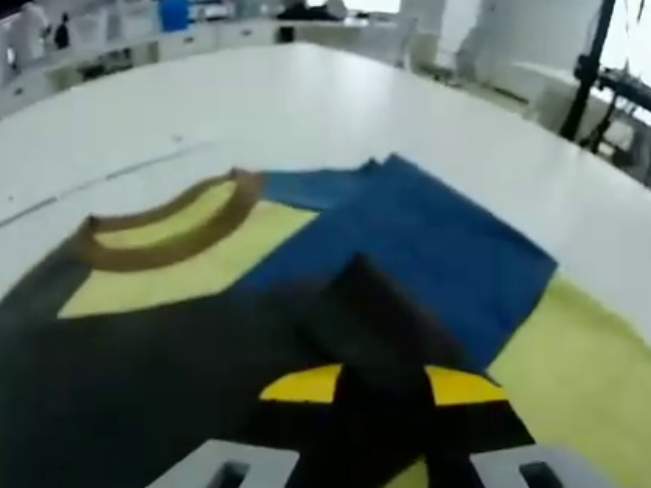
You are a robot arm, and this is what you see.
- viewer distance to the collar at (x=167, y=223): 0.190 m.
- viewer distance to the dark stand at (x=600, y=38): 0.401 m.
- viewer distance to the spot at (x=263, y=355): 0.128 m.
